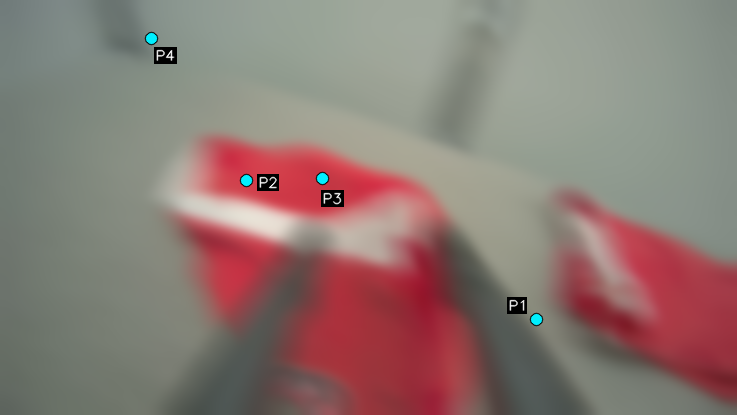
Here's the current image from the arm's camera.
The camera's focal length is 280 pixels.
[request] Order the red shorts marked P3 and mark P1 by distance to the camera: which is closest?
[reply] The red shorts marked P3
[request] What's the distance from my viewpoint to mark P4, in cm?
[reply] 84.2 centimetres
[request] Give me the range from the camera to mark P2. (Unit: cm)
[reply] 19.6 centimetres
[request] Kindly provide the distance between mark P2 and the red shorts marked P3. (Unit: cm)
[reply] 6.1 centimetres
